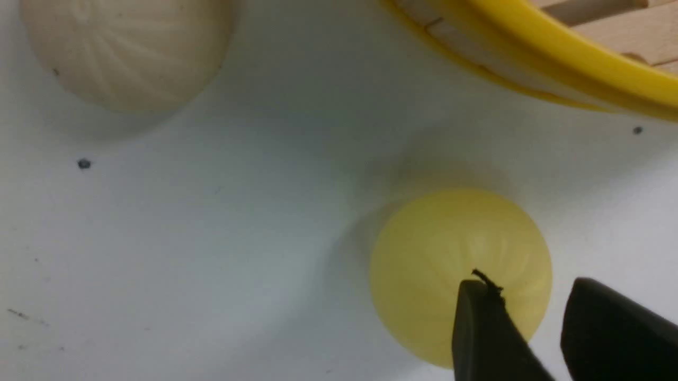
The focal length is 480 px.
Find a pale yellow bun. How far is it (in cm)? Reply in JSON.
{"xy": [439, 253], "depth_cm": 13.1}
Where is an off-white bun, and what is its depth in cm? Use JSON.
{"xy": [127, 48], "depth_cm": 11.8}
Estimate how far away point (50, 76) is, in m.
0.140
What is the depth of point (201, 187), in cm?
14.9
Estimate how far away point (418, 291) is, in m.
0.131
